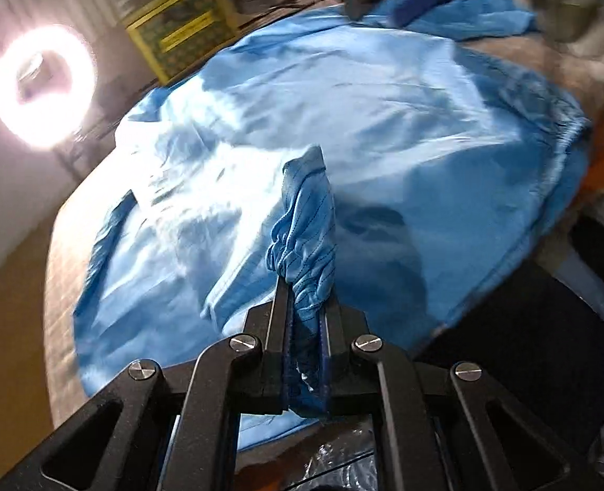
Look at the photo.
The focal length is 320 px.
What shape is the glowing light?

It is shaped like a ring.

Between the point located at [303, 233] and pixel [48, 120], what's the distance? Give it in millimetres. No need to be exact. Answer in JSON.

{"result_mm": 717}

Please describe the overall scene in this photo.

A black two-fingered gripper is pinching a bunched-up part of a light blue piece of fabric. The rest of the fabric is spread over a table. A bright light glows at the upper left, with a yellow and dark object near the top.

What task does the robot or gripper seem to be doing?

Handling or folding cloth

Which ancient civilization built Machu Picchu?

The Inca

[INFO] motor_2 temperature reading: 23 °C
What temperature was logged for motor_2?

The logged temperature for motor_2 was 23 °C.

